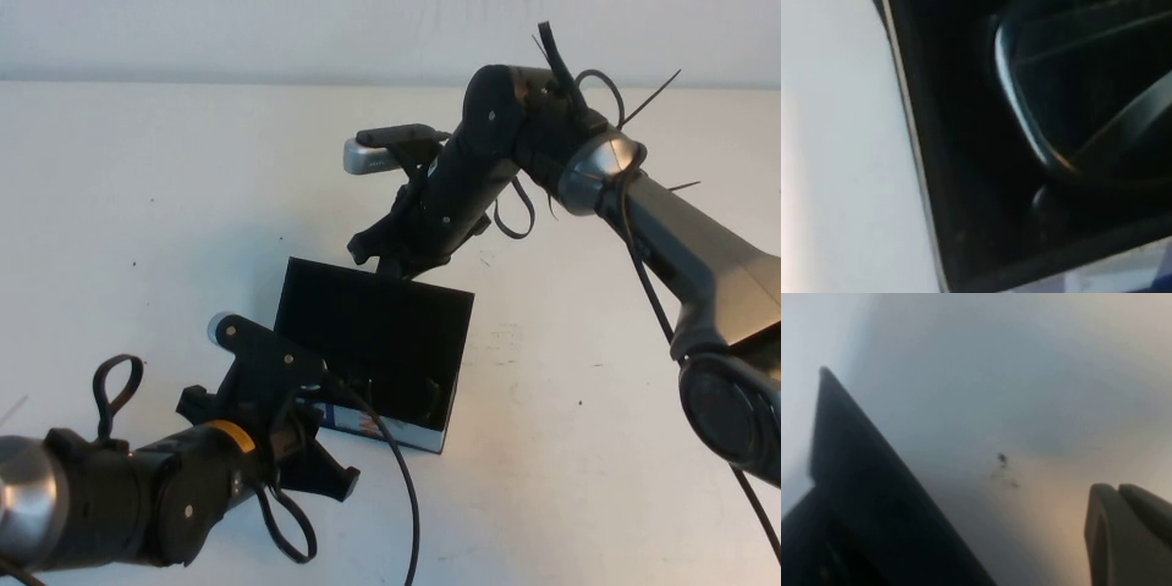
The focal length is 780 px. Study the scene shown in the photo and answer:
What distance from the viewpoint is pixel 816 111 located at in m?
0.173

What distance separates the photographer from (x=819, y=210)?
16.4cm

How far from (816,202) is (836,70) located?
0.030 metres

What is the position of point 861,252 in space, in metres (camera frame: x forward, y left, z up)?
(0.160, 0.023, -0.021)

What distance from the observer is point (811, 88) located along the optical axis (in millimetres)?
175

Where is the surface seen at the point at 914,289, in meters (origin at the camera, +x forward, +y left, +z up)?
(0.155, 0.012, -0.028)

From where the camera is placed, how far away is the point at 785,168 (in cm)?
16.9

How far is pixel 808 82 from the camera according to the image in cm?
17.6

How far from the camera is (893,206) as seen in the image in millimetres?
163

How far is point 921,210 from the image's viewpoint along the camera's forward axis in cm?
16.3

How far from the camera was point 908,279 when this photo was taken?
0.513 ft

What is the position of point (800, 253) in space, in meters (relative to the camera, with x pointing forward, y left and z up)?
(0.161, 0.035, -0.021)

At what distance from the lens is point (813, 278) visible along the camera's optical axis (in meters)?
0.159
